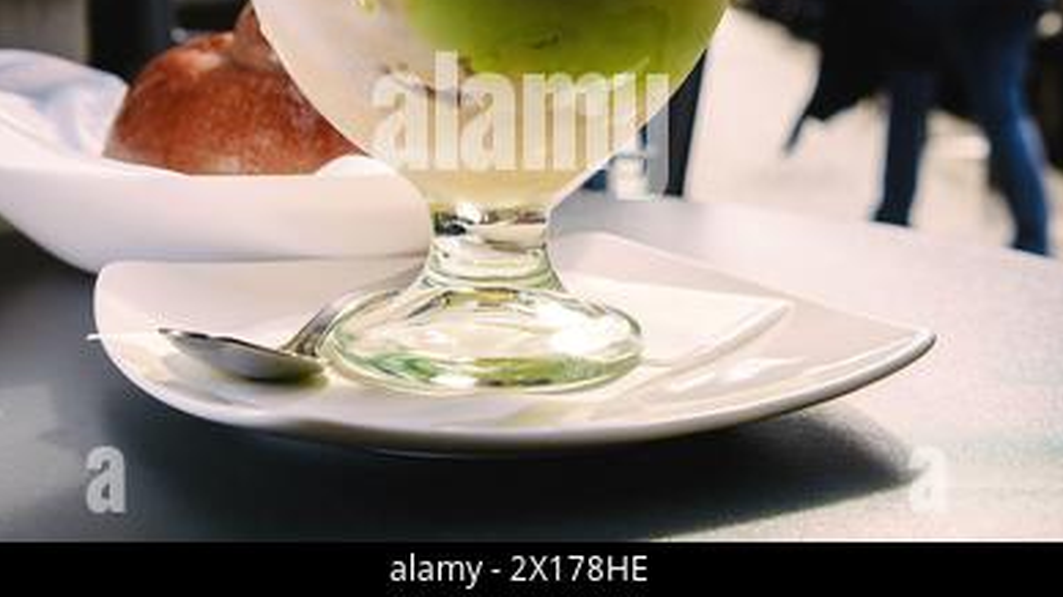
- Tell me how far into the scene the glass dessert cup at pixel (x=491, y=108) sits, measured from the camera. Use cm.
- 47.4cm
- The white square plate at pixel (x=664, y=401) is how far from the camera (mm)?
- 449mm
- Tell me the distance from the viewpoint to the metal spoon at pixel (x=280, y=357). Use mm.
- 447mm
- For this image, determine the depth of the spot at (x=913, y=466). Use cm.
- 43.2cm
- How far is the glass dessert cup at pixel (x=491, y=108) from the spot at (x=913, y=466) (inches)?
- 4.7in
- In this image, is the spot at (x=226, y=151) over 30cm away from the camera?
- yes
